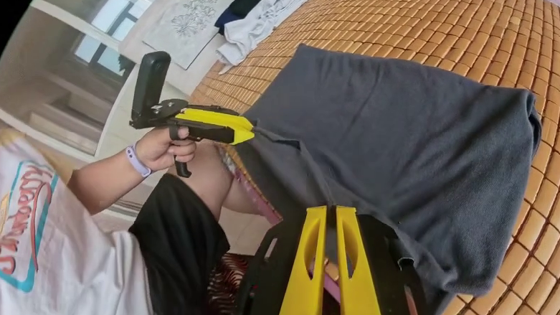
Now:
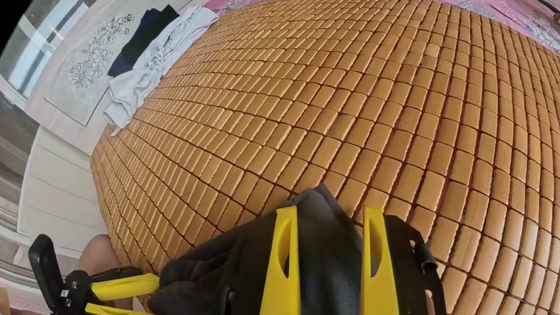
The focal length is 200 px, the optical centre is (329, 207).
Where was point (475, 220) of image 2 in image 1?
[551, 117]
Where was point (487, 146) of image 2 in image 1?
[555, 80]
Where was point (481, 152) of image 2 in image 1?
[551, 82]
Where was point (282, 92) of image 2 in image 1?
[405, 32]
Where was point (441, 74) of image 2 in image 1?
[521, 35]
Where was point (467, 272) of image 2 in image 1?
[549, 147]
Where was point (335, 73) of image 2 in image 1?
[444, 25]
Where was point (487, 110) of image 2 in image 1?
[554, 61]
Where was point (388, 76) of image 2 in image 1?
[483, 31]
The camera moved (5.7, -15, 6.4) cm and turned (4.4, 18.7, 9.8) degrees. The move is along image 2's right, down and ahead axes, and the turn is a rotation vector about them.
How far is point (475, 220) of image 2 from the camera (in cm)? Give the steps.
In image 1: (551, 117)
Lens distortion: too large to triangulate
Estimated depth ≈ 15.9 cm
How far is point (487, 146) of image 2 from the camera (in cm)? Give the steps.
In image 1: (555, 80)
Lens distortion: too large to triangulate
Estimated depth ≈ 17.7 cm
